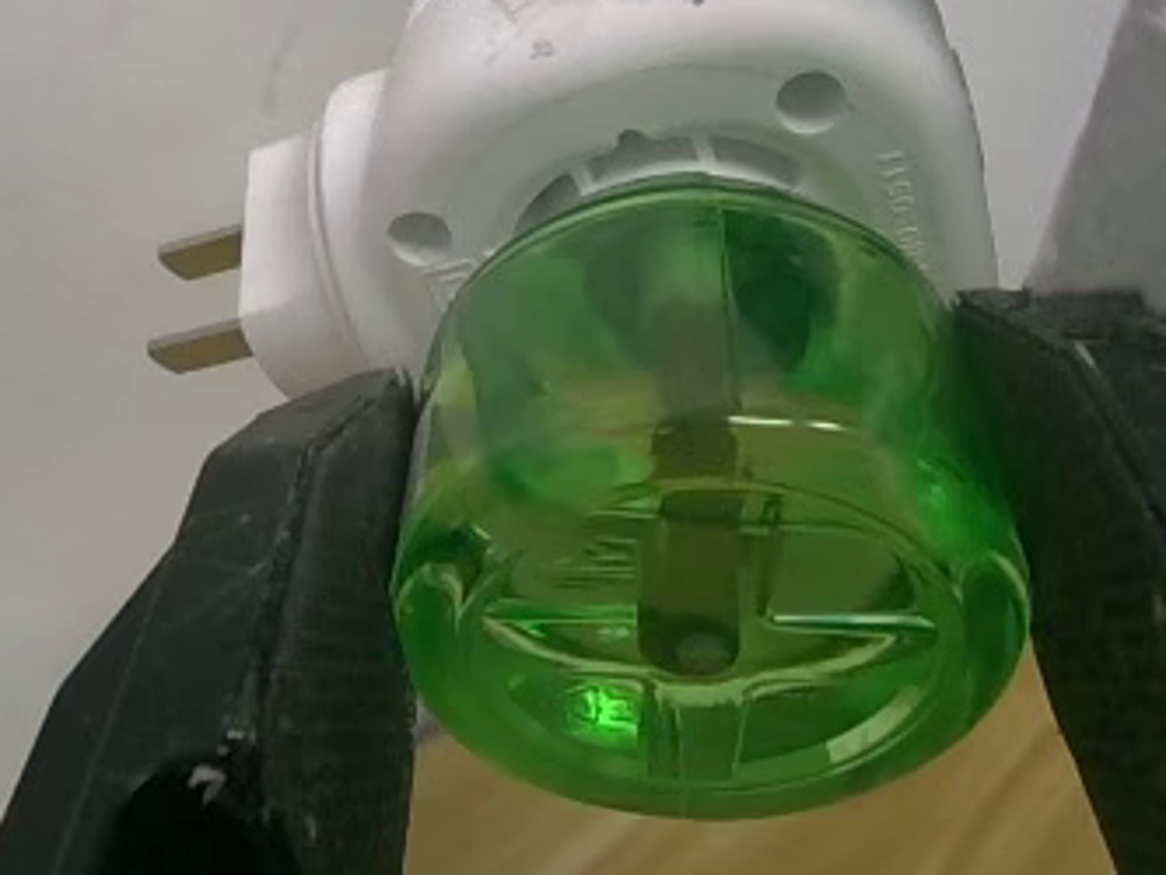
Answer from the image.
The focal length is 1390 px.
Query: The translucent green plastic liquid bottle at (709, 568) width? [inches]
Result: I'd put it at 1.6 inches.
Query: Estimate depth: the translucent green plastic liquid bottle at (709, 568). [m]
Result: About 0.086 meters from the camera.
